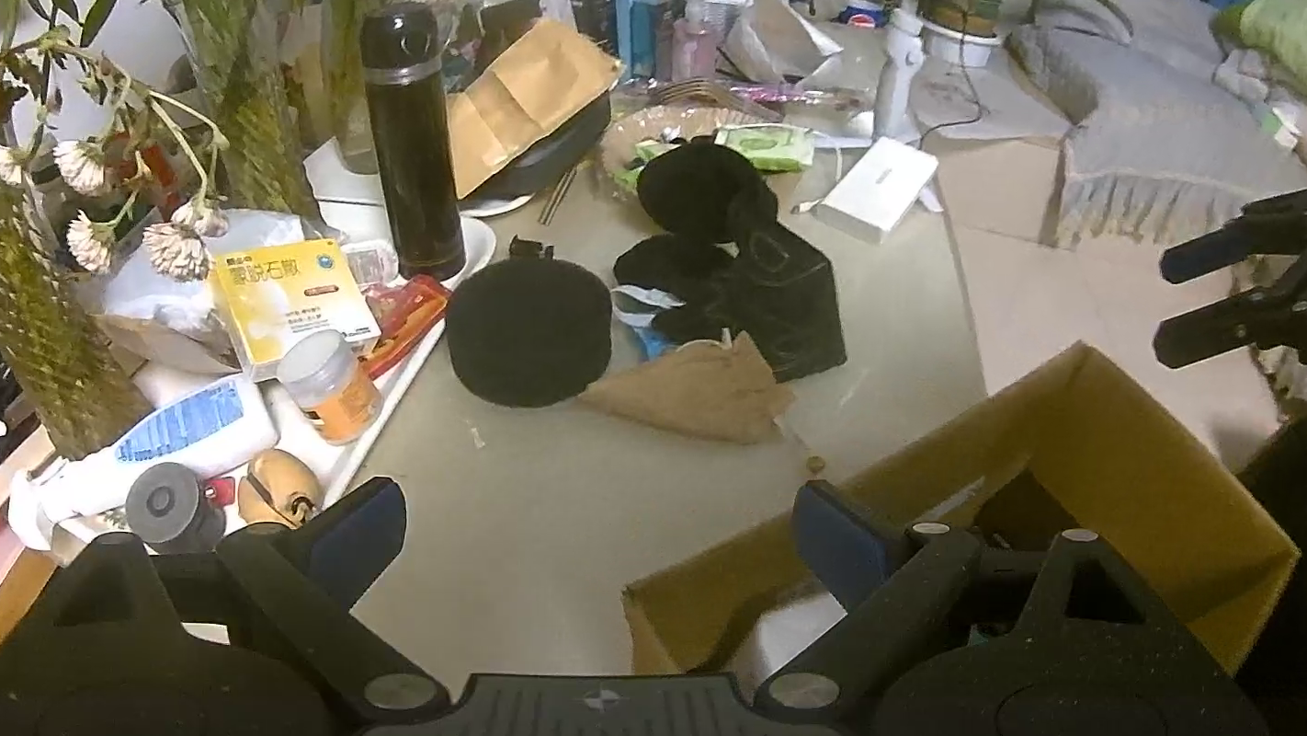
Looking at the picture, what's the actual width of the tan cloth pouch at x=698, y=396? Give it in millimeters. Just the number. 64
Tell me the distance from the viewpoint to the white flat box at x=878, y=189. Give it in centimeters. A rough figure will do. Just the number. 67
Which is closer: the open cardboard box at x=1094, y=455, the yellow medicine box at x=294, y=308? open cardboard box
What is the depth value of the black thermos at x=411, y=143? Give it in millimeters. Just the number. 515
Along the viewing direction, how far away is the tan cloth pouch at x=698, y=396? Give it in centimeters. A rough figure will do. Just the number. 46
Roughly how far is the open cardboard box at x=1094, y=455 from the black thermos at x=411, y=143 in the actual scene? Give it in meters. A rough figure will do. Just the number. 0.51
